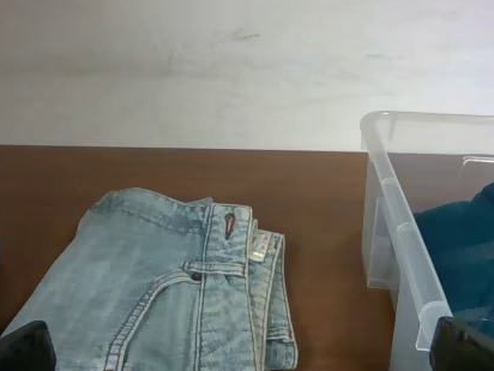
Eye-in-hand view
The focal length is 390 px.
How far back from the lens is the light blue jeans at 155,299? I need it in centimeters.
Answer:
29.7 cm.
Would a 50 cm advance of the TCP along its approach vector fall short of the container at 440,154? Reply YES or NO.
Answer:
NO.
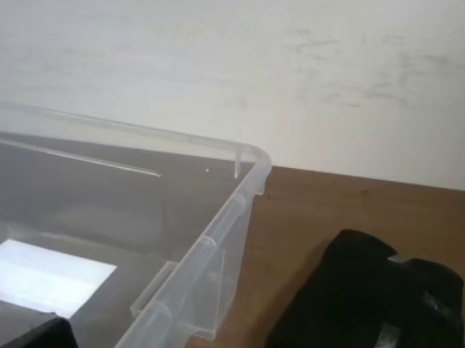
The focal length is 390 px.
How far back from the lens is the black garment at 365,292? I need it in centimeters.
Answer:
30.3 cm.
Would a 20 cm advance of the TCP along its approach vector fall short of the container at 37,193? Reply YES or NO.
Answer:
YES.
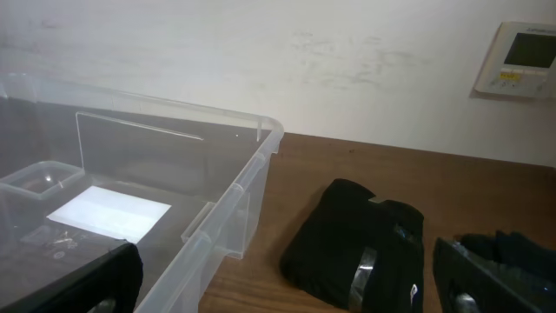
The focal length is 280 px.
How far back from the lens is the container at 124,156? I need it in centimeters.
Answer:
40.6 cm.
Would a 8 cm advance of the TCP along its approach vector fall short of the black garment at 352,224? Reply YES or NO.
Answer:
YES.
